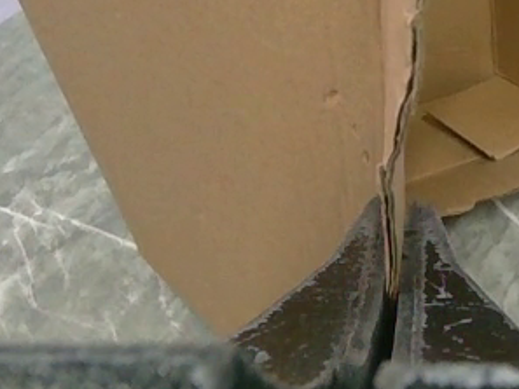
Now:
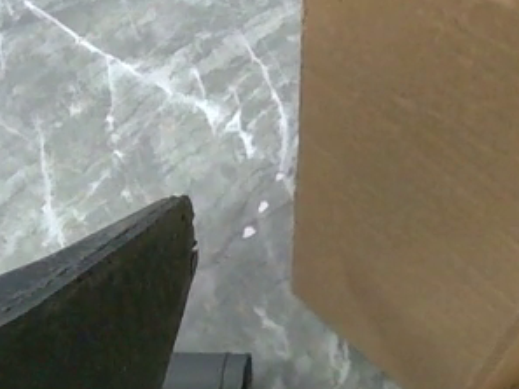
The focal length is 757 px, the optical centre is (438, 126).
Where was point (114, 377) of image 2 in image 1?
on the gripper
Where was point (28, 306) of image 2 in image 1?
on the gripper
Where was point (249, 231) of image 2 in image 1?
hidden
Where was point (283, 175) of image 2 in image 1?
hidden
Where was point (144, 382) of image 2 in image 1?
on the gripper
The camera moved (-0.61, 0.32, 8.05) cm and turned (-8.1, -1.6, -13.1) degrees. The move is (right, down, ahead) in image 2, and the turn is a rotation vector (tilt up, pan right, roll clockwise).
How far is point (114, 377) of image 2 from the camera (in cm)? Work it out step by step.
In image 1: it moves with the camera, so can't triangulate
Estimated depth: about 11.3 cm
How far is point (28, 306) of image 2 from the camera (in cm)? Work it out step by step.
In image 1: it moves with the camera, so can't triangulate
Estimated depth: about 9.1 cm
